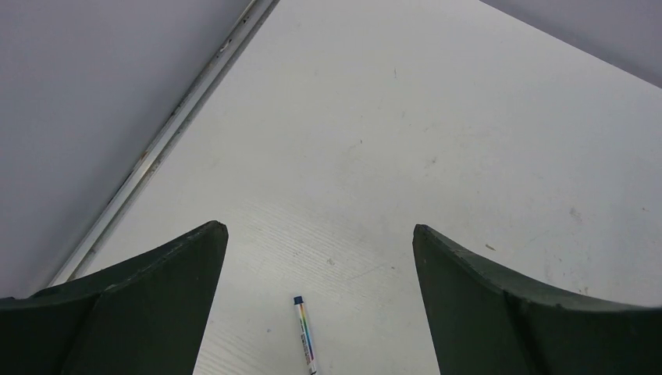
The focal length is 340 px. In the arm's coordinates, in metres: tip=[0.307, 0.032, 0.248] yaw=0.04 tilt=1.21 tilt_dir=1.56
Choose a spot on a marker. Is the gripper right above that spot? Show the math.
Marker: at (307, 340)
Spot straight below the gripper: (299, 273)
Error right in the picture ~ 0.010 m
Error up in the picture ~ -0.068 m
Picture right, in the arm's axes = (cos(yaw), sin(yaw)) = (cos(0.04), sin(0.04)) = (0.999, 0.040)
Picture up, in the arm's axes = (-sin(yaw), cos(yaw)) = (-0.040, 0.999)
Move = error right * picture right + error up * picture up = 0.010 * (0.999, 0.040) + (-0.068) * (-0.040, 0.999) = (0.013, -0.068) m
New position = tip + move = (0.307, 0.032) + (0.013, -0.068) = (0.320, -0.036) m
Distance to move = sqrt(0.013**2 + (-0.068)**2) = 0.069 m
Lined up (within 0.02 m)? 0.069 >= 0.02, so no
